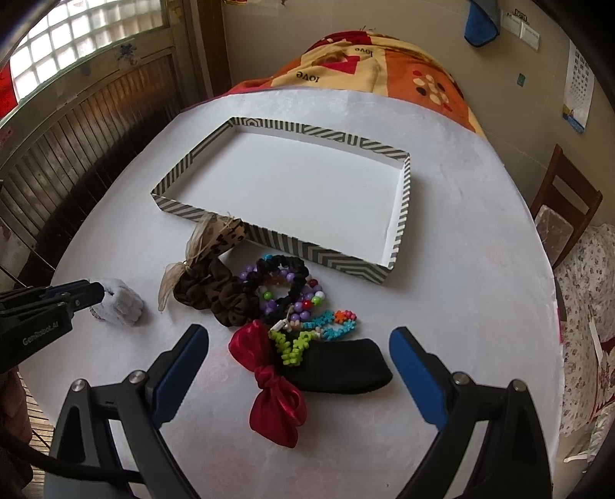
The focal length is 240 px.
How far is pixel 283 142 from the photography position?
1.256ft

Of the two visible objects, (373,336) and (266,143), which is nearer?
(373,336)

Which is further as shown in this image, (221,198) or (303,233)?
(221,198)

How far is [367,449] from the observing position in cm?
15.8

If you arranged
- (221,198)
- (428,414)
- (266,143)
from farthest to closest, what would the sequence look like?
(266,143) > (221,198) > (428,414)

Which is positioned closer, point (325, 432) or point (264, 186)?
point (325, 432)

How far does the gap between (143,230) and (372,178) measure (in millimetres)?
357

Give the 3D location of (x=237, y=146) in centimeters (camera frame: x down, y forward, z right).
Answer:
(-21.2, 38.4, -11.0)

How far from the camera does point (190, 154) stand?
327 millimetres

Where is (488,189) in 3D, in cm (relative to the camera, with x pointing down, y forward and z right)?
(-14.3, 33.2, 37.6)

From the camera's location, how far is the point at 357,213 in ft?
0.97

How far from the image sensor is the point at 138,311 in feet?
0.70

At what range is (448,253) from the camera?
0.27 metres

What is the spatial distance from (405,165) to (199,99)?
0.75 m

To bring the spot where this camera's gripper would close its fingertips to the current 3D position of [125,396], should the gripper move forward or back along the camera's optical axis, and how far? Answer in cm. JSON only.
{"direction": "back", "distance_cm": 7.6}

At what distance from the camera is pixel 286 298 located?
21.6 centimetres

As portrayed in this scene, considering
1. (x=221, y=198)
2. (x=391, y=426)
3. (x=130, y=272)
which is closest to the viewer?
(x=391, y=426)

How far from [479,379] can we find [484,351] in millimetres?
36

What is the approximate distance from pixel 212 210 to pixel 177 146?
244 mm

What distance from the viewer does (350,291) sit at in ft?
0.80

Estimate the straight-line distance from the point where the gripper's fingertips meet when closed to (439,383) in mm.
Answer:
82

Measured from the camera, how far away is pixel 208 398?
0.18 metres

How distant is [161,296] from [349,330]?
7.62 inches

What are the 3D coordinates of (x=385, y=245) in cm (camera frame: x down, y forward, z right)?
(-2.1, 27.2, 10.7)

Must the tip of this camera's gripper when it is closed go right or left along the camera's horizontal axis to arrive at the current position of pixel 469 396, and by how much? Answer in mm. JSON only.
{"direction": "right", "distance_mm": 56}

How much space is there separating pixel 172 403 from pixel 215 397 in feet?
0.47

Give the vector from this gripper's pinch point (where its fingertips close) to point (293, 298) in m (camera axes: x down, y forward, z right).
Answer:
(-0.003, 0.088, -0.005)
